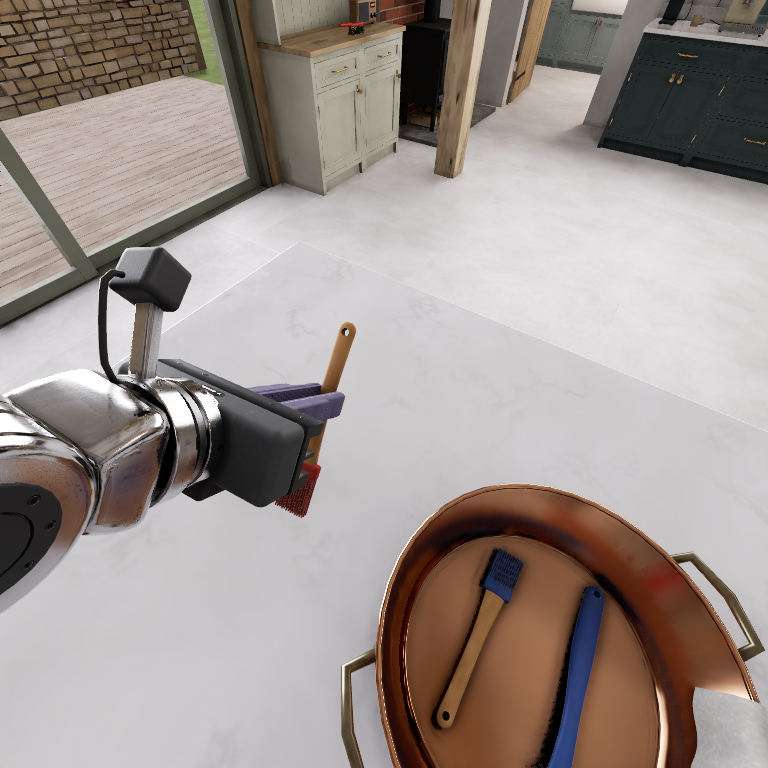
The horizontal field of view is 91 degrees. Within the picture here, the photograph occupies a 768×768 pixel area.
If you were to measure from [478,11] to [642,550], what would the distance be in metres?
3.443

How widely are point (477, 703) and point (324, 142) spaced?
3341mm

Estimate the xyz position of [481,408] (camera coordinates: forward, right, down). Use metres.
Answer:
(0.688, 0.178, 0.045)

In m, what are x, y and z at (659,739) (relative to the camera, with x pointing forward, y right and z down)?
(0.410, 0.300, 0.387)

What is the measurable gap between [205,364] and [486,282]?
207.4cm

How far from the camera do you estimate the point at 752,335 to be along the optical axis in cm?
217.2

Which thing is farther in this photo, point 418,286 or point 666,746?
point 418,286

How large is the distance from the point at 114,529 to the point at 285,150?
139.65 inches

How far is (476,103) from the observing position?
4640 mm

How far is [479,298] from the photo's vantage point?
2.337 m

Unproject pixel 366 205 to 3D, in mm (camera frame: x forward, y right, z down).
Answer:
(3054, -142, -1447)

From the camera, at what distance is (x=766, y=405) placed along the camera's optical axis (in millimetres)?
1858

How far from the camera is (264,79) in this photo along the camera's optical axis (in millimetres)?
2728

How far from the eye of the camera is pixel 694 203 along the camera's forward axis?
318.0 cm

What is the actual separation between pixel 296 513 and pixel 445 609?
24.8 cm

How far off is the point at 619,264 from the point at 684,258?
1.654 feet

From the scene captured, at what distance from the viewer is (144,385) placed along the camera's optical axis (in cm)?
18.3

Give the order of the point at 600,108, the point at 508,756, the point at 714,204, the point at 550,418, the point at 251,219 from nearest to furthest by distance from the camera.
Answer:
the point at 508,756 → the point at 550,418 → the point at 251,219 → the point at 714,204 → the point at 600,108

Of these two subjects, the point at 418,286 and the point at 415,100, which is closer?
the point at 418,286

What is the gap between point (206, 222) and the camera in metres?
2.843

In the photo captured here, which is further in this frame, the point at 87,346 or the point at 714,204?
the point at 714,204

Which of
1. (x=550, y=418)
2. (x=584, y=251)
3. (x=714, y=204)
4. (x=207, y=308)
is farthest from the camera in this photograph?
(x=714, y=204)

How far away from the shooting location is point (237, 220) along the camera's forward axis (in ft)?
9.414
